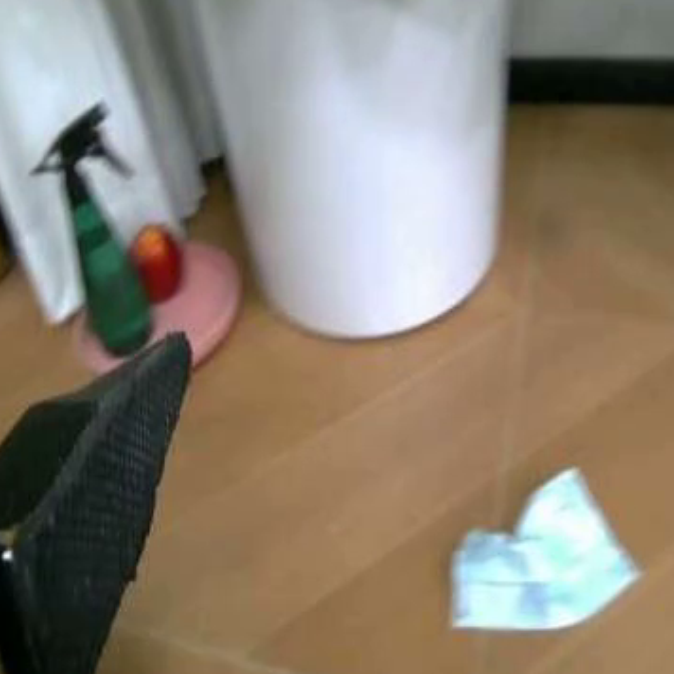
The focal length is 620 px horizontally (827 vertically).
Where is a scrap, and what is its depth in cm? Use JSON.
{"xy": [544, 559], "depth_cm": 54.5}
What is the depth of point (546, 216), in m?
0.88
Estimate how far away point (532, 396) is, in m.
0.68
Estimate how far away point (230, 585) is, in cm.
58.3
